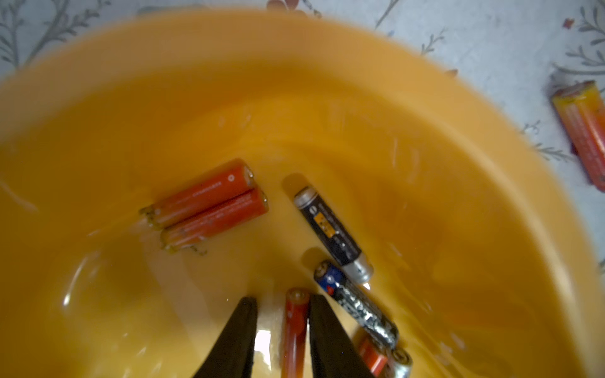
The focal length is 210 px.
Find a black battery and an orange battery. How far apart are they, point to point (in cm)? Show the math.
Black battery: at (345, 251), depth ~ 7.9 cm
Orange battery: at (232, 183), depth ~ 7.7 cm
Gap in the image plane ~ 4.8 cm
Depth gap = 7.9 - 7.7 = 0.2 cm
Distance = sqrt(gap in the image plane**2 + depth gap**2) = sqrt(4.8**2 + 0.2**2) = 4.8 cm
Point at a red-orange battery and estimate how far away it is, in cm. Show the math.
Position in the image: (249, 205)
Edge pixels: (163, 243), (266, 198)
Span in pixels = sqrt((266 - 163)**2 + (243 - 198)**2) = 112 px
Physical span ~ 4.2 cm
Distance = focal length * physical span / span in pixels = 210 * 4.2 / 112 = 7.9 cm
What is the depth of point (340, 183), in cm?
8.1
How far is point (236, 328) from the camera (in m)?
0.068
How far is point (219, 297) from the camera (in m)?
0.086
